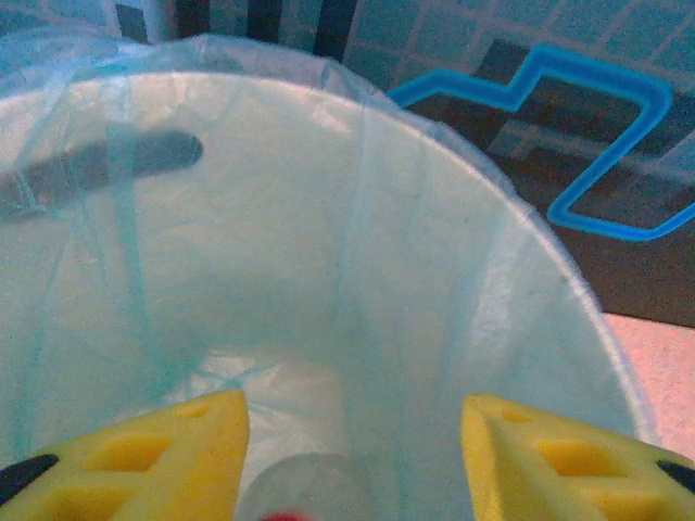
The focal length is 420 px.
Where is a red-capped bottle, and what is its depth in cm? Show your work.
Pixel: (294, 482)
Edge pixels: (248, 487), (366, 487)
Apparent size = 366 − 248 = 118 px
True size ≈ 9.2 cm
Distance from the camera = focal length × true size / apparent size = 420 × 9.2 / 118 = 32.7 cm
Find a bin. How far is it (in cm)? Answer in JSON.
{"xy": [434, 272], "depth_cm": 21.3}
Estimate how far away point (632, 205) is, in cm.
38.1
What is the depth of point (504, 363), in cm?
18.9
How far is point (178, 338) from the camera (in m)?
0.29
